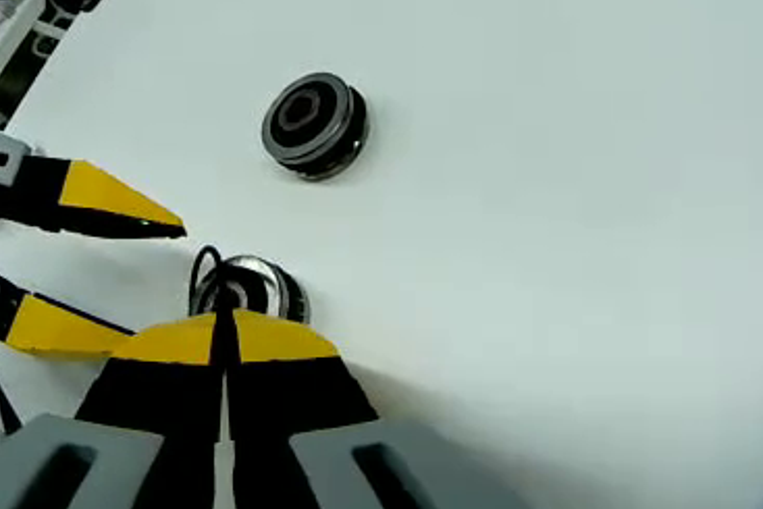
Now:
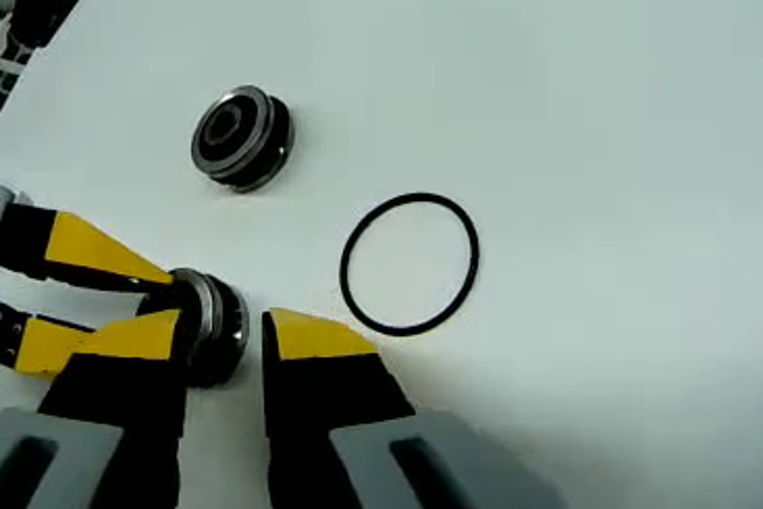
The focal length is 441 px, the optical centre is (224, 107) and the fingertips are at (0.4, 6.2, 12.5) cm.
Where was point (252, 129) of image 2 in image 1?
[331, 119]
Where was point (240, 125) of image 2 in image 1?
[318, 113]
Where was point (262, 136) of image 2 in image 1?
[342, 126]
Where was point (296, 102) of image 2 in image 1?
[369, 92]
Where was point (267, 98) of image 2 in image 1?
[346, 88]
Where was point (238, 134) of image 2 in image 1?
[315, 121]
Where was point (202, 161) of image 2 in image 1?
[274, 145]
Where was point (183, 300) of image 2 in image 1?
[239, 287]
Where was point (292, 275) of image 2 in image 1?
[362, 269]
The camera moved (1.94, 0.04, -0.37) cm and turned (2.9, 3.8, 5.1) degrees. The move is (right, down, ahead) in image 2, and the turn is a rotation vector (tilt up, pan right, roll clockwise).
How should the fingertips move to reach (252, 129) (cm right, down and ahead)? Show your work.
In image 1: (331, 119)
Lens distortion: small
Without the rotation = (331, 119) rotated by (-2.9, -3.8, -5.1) degrees = (302, 133)
Parallax in x = 302 − 252 = 50 px
Pixels from centre = 302 − 224 = 78 px
Depth = (focal length × move right − pixels from centre × move ahead) / parallax = (441 × 1.94 − 78 × (-0.37)) / 50 = (855.54 − (-28.86)) / 50 = 884.4 / 50 = 17.7 cm
Right of the camera = (x − centre x) × depth / focal length = (252 − 224) × 17.7 / 441 = 1.1 cm
Down from the camera = (y − centre y) × depth / focal length = (129 − 107) × 17.7 / 441 = 0.9 cm
From the fingertips = (right, down, depth) − fingertips = (1.1, 0.9, 17.7) − (0.4, 6.2, 12.5) = (0.7, -5.3, 5.2) cm
Is that point where the fingertips would close? no
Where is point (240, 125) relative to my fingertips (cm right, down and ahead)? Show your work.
In image 1: (318, 113)
Lens distortion: small
Without the rotation = (318, 113) rotated by (-2.9, -3.8, -5.1) degrees = (289, 128)
Parallax in x = 289 − 240 = 49 px
Pixels from centre = 289 − 224 = 65 px
Depth = (focal length × move right − pixels from centre × move ahead) / parallax = (441 × 1.94 − 65 × (-0.37)) / 49 = (855.54 − (-24.05)) / 49 = 879.59 / 49 = 18.0 cm
Right of the camera = (x − centre x) × depth / focal length = (240 − 224) × 18.0 / 441 = 0.7 cm
Down from the camera = (y − centre y) × depth / focal length = (125 − 107) × 18.0 / 441 = 0.7 cm
From the fingertips = (right, down, depth) − fingertips = (0.7, 0.7, 18.0) − (0.4, 6.2, 12.5) = (0.3, -5.5, 5.5) cm
Is that point where the fingertips would close? no
